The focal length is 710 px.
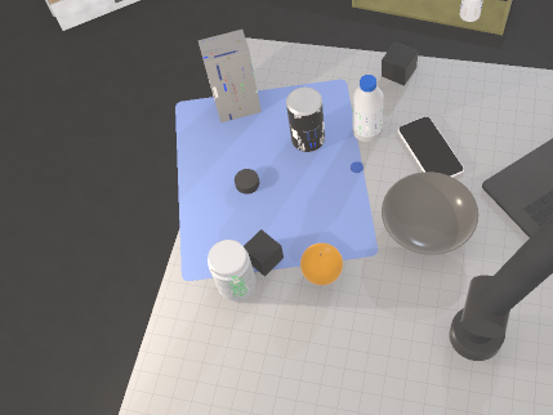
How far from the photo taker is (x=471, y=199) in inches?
49.18

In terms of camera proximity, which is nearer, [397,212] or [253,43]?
[397,212]

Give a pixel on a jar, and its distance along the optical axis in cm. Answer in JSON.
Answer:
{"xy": [231, 270], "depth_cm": 115.0}

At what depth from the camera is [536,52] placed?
2.551 meters

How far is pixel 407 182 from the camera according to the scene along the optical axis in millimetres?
1288

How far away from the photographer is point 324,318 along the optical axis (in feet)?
3.971

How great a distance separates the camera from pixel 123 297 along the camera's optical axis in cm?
222.2

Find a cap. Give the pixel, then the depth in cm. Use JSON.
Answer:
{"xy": [246, 181], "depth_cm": 135.0}

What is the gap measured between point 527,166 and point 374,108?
30.5 centimetres

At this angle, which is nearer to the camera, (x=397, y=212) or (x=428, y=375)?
(x=428, y=375)

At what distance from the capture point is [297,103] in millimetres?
1299

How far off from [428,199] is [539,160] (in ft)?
0.729

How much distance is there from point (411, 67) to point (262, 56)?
319 millimetres

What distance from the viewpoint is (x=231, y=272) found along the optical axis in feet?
3.771

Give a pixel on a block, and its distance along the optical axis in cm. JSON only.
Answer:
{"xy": [398, 63], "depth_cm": 141.2}

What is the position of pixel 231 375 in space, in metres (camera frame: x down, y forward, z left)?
(0.280, 1.176, 0.075)

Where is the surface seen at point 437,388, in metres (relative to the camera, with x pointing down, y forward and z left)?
(0.292, 1.128, -0.260)

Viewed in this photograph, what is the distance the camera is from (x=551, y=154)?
1318 millimetres

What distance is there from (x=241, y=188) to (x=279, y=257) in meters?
0.165
